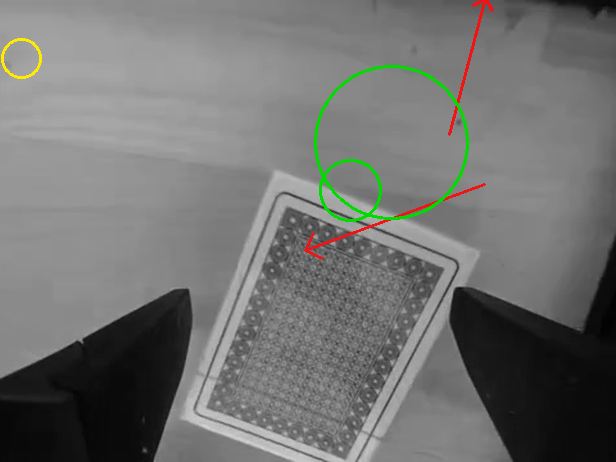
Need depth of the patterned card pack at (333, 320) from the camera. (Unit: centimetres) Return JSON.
{"result_cm": 13.4}
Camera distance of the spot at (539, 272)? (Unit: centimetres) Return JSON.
{"result_cm": 14.4}
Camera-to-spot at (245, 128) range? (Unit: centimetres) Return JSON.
{"result_cm": 13.4}
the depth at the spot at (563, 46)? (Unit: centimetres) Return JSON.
{"result_cm": 12.8}
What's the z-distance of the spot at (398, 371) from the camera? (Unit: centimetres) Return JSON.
{"result_cm": 13.9}
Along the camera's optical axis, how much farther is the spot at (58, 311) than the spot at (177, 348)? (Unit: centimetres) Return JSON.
{"result_cm": 5.6}
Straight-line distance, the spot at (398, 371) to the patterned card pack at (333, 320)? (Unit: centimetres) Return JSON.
{"result_cm": 2.9}
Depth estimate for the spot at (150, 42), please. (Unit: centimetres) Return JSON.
{"result_cm": 12.8}
